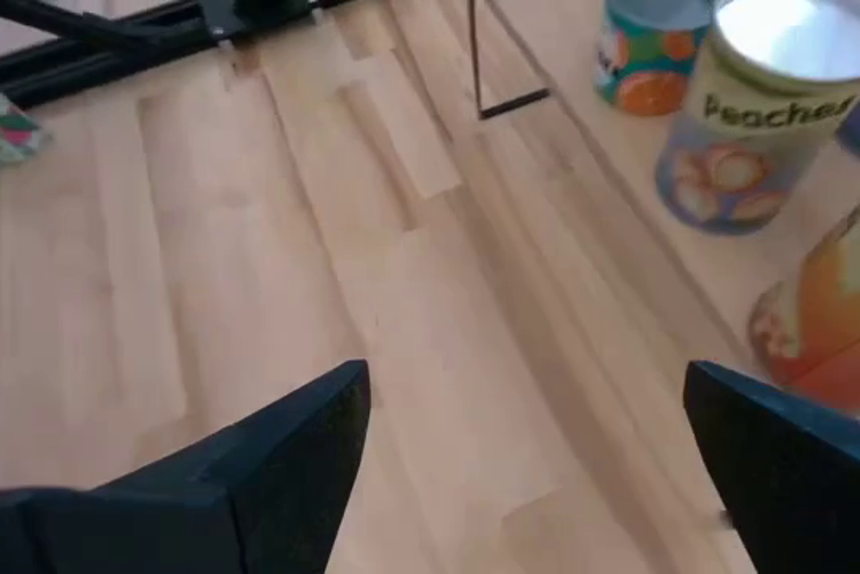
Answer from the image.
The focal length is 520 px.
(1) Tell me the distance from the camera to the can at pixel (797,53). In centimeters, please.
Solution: Maybe 18.5 cm.
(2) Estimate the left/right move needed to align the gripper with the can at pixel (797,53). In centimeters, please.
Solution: Close to 10.0 cm right.
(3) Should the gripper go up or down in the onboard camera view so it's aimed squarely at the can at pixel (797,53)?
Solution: Needs to go up.
